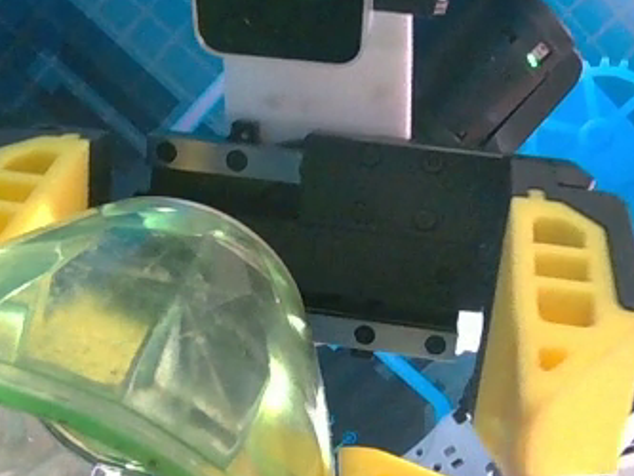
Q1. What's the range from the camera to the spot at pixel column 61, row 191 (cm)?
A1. Roughly 16.3 cm.

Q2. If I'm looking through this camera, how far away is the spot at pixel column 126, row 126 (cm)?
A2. Roughly 75.4 cm.

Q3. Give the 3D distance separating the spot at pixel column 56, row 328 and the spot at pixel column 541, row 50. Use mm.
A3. Roughly 212 mm.

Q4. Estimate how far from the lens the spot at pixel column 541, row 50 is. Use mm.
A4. Roughly 247 mm.

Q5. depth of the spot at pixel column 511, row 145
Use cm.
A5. Roughly 28.6 cm.

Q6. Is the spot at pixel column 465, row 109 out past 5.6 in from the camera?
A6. Yes.

